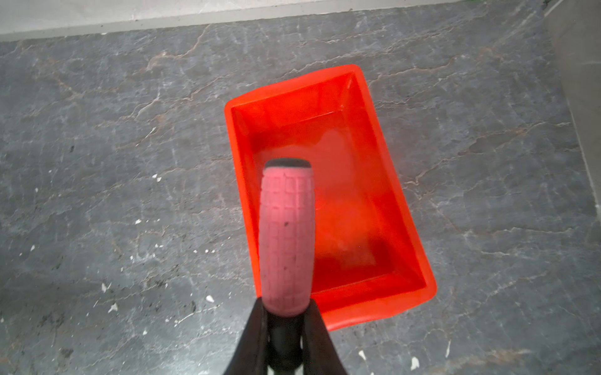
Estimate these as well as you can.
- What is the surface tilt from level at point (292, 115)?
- 88°
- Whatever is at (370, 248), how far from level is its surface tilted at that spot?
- 1°
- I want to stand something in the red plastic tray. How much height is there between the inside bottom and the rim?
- 0.059 m
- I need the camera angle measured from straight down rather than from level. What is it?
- 12°
